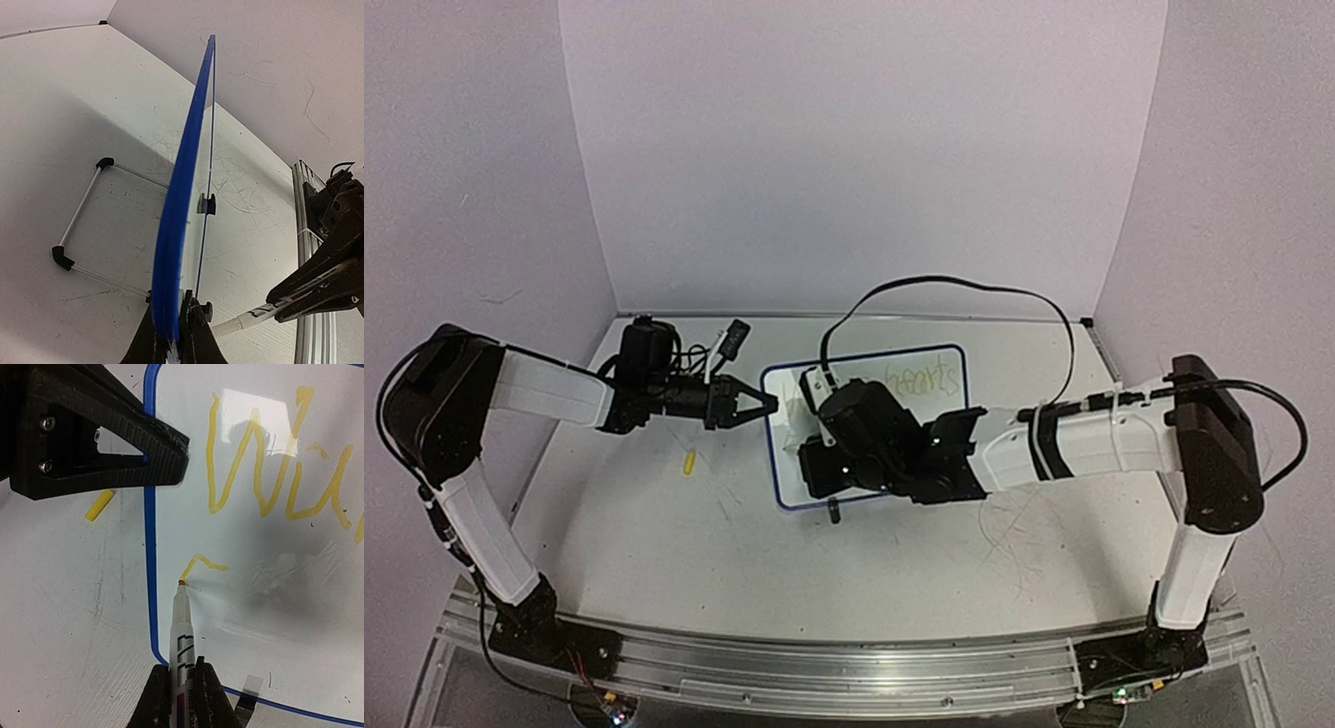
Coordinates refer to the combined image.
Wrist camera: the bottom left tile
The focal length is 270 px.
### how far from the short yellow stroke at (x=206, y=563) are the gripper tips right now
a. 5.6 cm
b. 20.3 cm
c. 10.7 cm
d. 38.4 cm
a

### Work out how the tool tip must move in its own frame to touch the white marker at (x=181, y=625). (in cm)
0.2 cm left, 1.5 cm up, 1.2 cm forward

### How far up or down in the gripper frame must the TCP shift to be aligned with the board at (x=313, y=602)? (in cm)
0.8 cm up

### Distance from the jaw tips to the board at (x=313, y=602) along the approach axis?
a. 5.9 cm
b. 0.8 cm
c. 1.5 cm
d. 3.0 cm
d

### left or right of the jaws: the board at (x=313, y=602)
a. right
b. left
a

